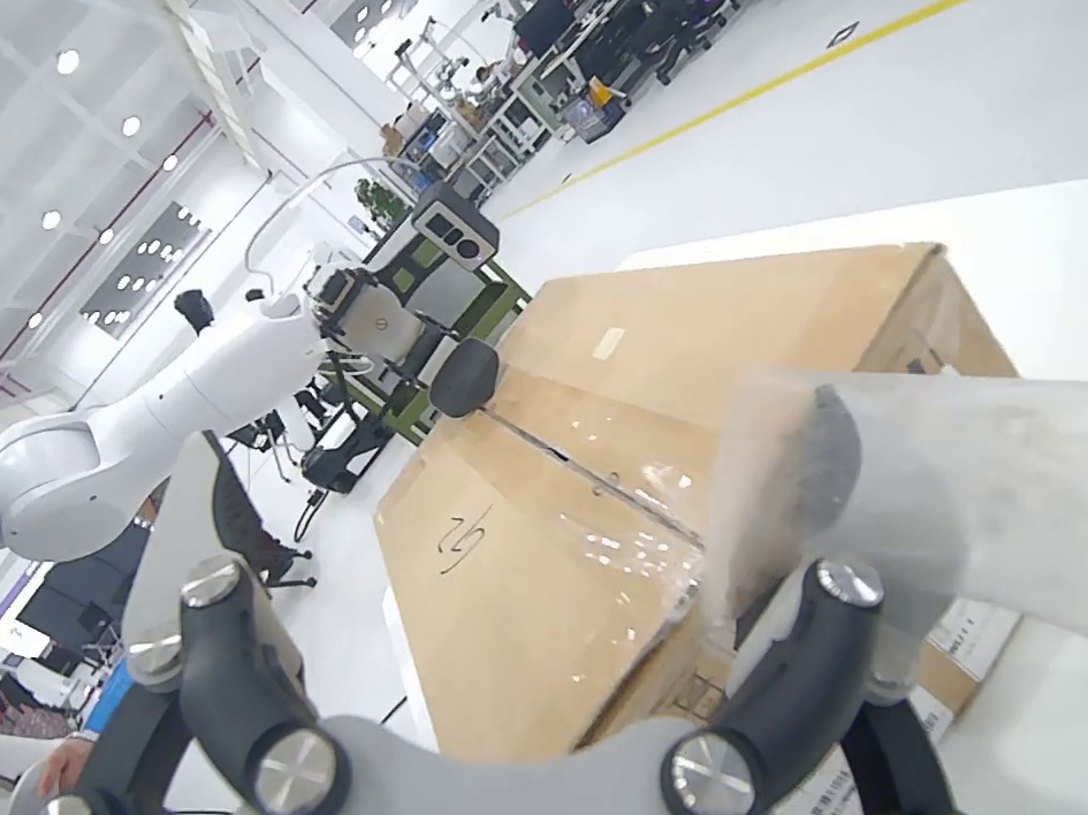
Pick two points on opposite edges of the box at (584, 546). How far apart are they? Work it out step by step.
Actual size ~ 24.0 cm
Endpoints: (433, 717), (850, 250)
Apparent size = sqrt((850 - 433)**2 + (717 - 250)**2) = 626 px
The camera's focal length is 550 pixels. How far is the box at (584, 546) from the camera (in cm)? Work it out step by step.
Distance from the camera = focal length * actual size / apparent size = 550 * 24.0 / 626 = 21.1 cm
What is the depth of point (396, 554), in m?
0.357
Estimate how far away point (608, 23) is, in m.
3.862
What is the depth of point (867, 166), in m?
1.612
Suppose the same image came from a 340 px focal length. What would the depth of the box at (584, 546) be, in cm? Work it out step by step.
Distance from the camera = focal length * actual size / apparent size = 340 * 24.0 / 626 = 13.0 cm
